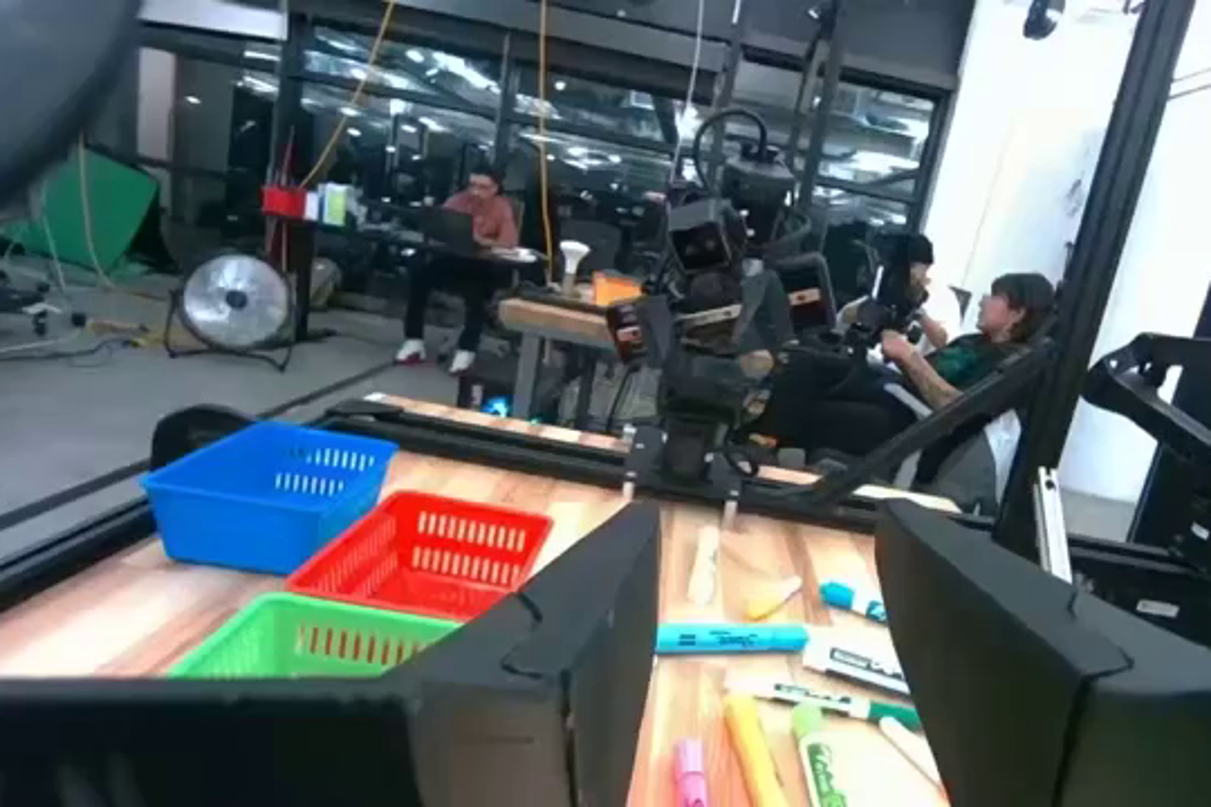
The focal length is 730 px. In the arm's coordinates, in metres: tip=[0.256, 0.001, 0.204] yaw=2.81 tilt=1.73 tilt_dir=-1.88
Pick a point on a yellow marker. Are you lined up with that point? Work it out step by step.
Yellow marker: pixel (741, 713)
Spot straight below the gripper: below the picture
Offset right in the picture ≈ 0.039 m
Offset up in the picture ≈ 0.275 m
Picture right, in the arm's axes = (cos(yaw), sin(yaw)) = (cos(2.81), sin(2.81)) = (-0.946, 0.326)
Picture up, in the arm's axes = (-sin(yaw), cos(yaw)) = (-0.326, -0.946)
Move = offset right * picture right + offset up * picture up = 0.039 * (-0.946, 0.326) + 0.275 * (-0.326, -0.946) = (-0.127, -0.247) m
Target = tip + move = (0.256, 0.001) + (-0.127, -0.247) = (0.129, -0.246) m
Distance to move = sqrt((-0.127)^2 + (-0.247)^2) = 0.278 m
Lined up (within 0.02 m)? 0.278 >= 0.02, so no
